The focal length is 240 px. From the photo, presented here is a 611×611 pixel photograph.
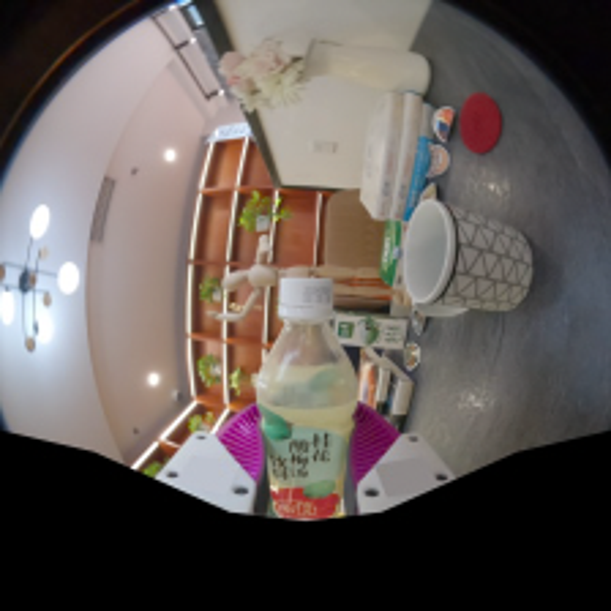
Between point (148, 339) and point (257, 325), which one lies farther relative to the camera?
point (257, 325)

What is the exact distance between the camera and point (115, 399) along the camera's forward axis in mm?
1360

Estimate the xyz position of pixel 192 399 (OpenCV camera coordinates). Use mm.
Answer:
(-1397, 1161, 2493)

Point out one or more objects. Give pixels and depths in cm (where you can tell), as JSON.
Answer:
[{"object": "clear plastic bottle", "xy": [306, 391]}, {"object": "white cup", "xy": [429, 249], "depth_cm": 17.6}]

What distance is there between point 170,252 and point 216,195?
80.1cm

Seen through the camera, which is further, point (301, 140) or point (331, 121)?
point (301, 140)

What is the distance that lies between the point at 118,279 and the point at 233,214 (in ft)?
4.336

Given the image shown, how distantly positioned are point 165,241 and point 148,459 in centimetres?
214.4

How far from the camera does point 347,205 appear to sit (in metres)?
0.970

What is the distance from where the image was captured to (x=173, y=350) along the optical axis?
232.0cm

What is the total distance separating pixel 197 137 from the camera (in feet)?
6.816

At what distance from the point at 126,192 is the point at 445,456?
7.401 ft

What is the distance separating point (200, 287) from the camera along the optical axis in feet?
8.228

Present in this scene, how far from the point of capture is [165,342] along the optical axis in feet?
7.080

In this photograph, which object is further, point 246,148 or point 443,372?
point 246,148

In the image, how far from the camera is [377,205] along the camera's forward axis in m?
0.349

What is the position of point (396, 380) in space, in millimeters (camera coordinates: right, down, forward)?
(142, 121, 346)

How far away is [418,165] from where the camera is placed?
287mm
